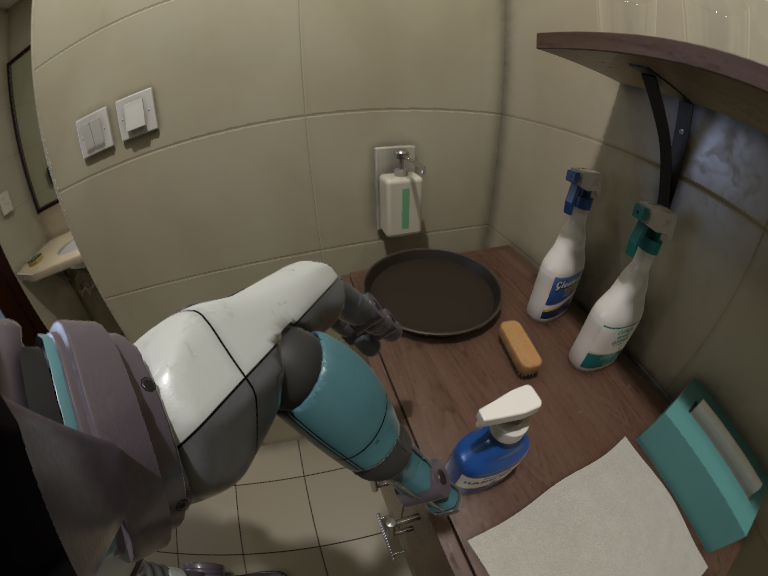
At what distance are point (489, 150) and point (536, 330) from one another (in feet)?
1.449

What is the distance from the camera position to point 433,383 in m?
0.396

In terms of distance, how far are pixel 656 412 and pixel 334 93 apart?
0.784 metres

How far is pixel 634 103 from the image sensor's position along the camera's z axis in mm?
282

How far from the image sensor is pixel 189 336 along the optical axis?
0.218ft

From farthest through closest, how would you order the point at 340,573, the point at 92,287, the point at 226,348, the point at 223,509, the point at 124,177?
the point at 92,287
the point at 223,509
the point at 340,573
the point at 124,177
the point at 226,348

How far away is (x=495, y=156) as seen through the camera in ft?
2.164

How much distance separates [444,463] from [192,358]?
32.4 cm

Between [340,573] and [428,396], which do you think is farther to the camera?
[340,573]

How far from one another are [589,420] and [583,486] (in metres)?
0.103

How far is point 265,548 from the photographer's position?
0.745 meters

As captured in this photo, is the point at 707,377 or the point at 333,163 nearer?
the point at 707,377

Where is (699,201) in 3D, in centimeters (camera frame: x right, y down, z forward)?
(42.3, -11.6, 23.2)

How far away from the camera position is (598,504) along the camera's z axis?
223 millimetres

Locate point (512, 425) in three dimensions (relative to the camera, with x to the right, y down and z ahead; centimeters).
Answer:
(9.9, 10.6, 20.2)

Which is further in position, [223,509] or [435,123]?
[223,509]

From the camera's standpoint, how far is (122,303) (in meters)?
0.568

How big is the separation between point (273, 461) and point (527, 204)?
127.0 cm

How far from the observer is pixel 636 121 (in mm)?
292

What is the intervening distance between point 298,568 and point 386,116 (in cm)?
136.5

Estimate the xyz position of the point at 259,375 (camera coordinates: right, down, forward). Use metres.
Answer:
(-0.034, 0.024, 0.076)

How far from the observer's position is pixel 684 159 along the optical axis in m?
0.237

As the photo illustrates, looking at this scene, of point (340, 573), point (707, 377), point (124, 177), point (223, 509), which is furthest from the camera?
point (223, 509)
